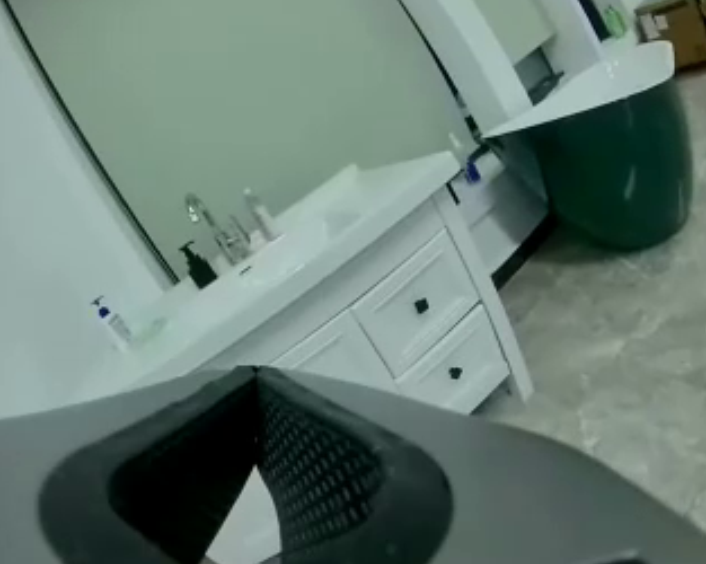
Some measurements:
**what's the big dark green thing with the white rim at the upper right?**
It looks like a freestanding bathtub.

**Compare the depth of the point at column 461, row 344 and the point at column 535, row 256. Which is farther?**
The point at column 535, row 256.

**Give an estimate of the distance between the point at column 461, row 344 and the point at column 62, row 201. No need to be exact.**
About 116 centimetres.

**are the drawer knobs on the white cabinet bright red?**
No, the knobs are black.

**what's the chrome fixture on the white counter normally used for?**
running water into the sink

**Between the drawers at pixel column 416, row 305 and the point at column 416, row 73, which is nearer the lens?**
The drawers at pixel column 416, row 305.

